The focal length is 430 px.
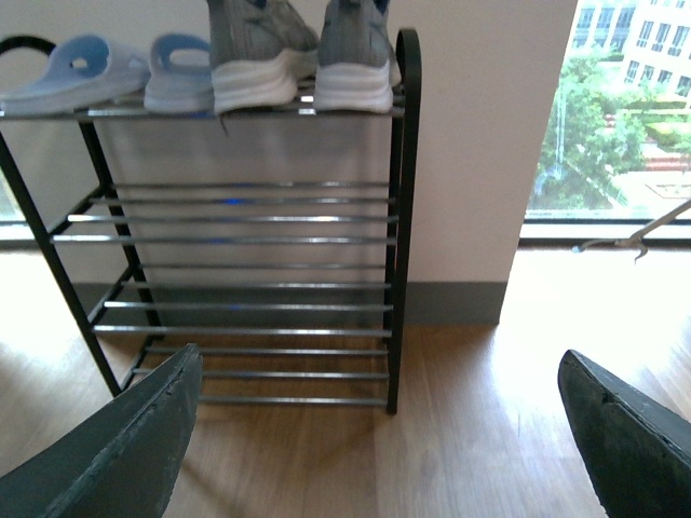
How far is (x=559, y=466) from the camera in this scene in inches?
25.28

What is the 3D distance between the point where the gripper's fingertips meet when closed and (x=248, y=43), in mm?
388

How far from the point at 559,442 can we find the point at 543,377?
0.442 ft

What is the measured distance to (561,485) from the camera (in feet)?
2.031

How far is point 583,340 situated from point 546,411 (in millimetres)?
218

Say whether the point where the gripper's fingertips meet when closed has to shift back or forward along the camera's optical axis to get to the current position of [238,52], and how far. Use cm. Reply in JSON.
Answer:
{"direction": "forward", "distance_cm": 29.8}

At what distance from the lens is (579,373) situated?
9.1cm

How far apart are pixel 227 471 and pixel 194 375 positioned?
2.111 feet

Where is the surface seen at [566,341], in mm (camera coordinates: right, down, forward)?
(443, 156, 859)

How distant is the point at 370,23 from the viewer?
41.1 cm

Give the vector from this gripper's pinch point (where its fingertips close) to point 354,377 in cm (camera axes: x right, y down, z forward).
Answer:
(0.8, 18.2, 67.9)

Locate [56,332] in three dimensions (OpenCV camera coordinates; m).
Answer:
(-0.615, 0.146, 0.906)

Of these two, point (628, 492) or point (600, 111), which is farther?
point (600, 111)

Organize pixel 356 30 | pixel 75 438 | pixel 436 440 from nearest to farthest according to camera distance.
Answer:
pixel 75 438 → pixel 356 30 → pixel 436 440

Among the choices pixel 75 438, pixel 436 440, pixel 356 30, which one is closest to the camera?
pixel 75 438

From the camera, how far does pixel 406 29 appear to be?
46.6cm

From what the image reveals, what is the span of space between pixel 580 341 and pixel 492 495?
0.401 meters

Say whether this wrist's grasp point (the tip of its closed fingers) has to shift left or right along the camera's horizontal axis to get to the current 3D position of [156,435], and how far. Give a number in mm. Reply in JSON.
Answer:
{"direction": "left", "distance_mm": 42}

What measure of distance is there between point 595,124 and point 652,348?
55.5 cm

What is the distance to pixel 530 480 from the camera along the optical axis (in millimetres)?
626

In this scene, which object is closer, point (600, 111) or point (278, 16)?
point (278, 16)

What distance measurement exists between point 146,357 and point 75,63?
1.812 ft

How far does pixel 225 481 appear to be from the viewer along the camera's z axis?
0.635m

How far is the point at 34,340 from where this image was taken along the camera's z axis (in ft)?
2.913

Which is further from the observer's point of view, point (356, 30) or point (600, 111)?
point (600, 111)

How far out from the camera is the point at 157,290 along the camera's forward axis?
0.853 metres

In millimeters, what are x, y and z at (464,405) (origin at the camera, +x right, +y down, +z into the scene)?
(204, 243, 737)
